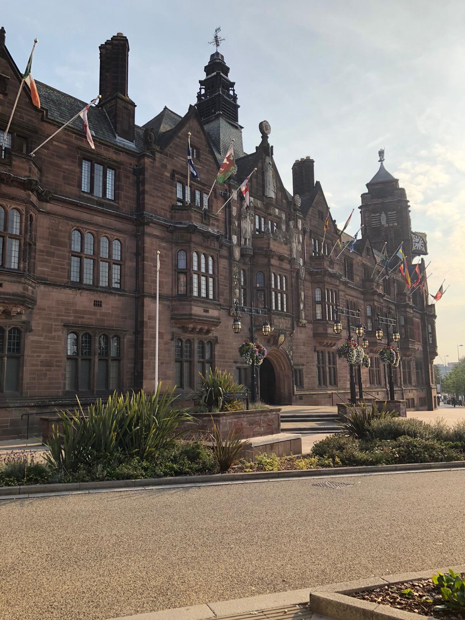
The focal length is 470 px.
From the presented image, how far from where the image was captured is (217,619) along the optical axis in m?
4.24

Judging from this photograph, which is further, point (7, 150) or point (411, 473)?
point (7, 150)

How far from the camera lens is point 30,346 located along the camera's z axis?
1936 centimetres

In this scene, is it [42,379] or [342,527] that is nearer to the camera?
[342,527]

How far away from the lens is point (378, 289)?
4750cm

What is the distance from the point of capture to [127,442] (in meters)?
11.2

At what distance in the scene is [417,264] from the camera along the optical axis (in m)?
54.5

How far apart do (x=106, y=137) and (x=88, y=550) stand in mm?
22100

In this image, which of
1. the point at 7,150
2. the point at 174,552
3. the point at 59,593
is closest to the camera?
the point at 59,593

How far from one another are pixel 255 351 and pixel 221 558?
16913 millimetres

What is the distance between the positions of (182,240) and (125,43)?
1113 centimetres

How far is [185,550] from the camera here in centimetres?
597

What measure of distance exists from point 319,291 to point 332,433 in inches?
673

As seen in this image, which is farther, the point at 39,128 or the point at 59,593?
the point at 39,128

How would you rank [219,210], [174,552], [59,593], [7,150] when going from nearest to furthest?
[59,593] < [174,552] < [7,150] < [219,210]

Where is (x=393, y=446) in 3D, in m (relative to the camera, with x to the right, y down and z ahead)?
(4.60, 3.89, 13.48)

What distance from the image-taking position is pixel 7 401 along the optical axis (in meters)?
18.1

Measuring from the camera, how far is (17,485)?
9.40 m

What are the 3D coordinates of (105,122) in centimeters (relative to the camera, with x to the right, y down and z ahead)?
(-671, -993, 2505)

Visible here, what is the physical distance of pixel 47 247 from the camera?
2047cm

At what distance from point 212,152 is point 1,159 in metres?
13.1

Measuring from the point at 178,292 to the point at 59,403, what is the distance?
330 inches

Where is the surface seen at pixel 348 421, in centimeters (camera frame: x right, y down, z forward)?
(403, 387, 1641)
